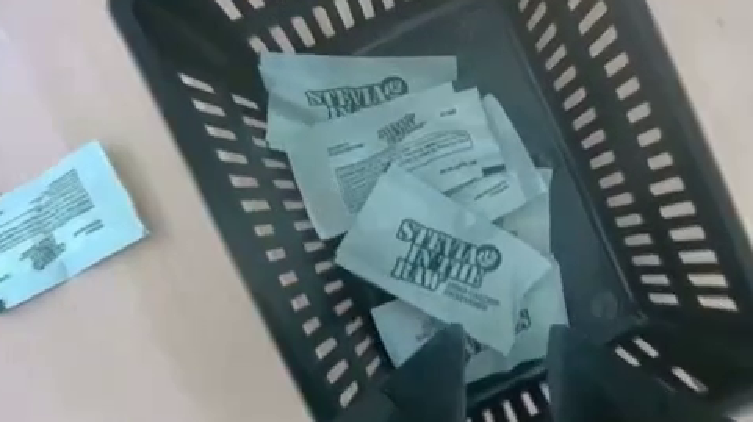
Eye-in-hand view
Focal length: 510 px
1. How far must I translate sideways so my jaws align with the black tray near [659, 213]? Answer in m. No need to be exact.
It comes to 0.05 metres right.
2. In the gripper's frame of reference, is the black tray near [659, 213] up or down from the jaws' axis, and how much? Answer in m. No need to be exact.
It's 0.02 metres up.
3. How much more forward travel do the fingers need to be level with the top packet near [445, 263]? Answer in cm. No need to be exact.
6 centimetres.
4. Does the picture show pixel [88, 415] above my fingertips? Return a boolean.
False.
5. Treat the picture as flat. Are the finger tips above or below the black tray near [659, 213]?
In the picture, the finger tips are below the black tray near [659, 213].
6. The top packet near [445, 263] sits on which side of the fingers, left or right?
Hmm, left.
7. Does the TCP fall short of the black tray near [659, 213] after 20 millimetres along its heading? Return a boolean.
True
